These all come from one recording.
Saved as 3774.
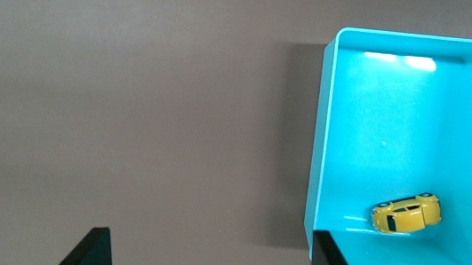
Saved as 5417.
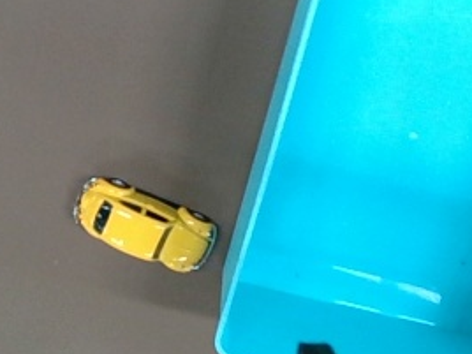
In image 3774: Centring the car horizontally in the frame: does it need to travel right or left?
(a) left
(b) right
(a) left
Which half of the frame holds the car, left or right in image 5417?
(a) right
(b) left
(b) left
